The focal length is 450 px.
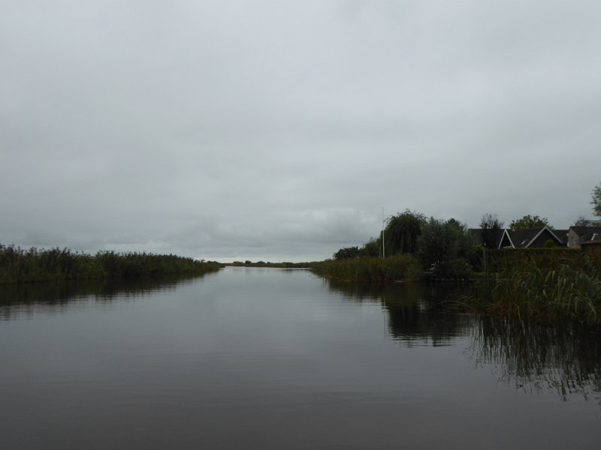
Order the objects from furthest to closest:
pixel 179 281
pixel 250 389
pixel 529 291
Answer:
pixel 179 281
pixel 529 291
pixel 250 389

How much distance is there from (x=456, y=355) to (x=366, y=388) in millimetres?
2888

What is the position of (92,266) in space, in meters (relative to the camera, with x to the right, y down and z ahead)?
(-15.31, 3.06, 32.91)

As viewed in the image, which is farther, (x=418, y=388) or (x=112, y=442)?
(x=418, y=388)

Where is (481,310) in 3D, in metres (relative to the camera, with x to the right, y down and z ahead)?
(5.56, 2.62, 13.74)

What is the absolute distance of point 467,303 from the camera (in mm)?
15875

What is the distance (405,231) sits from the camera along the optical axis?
3866 centimetres

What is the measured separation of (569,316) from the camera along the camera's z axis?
35.6ft

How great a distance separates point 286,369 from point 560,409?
3.86 metres

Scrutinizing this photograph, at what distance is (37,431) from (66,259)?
28.7 meters

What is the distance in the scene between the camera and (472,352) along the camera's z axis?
845cm

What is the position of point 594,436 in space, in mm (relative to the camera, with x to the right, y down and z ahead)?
(2984, 2154, 4547)

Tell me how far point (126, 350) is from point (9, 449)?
171 inches

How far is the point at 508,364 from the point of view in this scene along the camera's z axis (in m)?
7.52

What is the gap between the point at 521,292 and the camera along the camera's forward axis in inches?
462

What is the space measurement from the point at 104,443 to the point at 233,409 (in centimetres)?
149

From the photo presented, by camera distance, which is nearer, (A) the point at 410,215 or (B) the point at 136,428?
(B) the point at 136,428

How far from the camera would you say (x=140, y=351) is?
8.47m

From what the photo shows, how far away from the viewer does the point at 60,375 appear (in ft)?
22.3

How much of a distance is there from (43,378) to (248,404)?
10.9 feet

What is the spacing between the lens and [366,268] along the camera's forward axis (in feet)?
111

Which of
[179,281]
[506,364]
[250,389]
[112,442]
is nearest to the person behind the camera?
[112,442]
